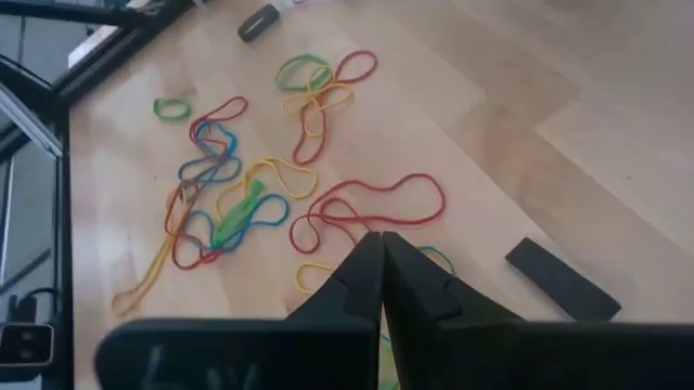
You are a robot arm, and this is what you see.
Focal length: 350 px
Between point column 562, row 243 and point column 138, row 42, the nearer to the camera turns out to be point column 562, row 243.
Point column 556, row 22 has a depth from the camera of 11 inches.
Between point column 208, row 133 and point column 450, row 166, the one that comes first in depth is point column 450, row 166.
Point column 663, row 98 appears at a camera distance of 9 inches.
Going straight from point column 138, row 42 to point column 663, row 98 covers 27 inches.
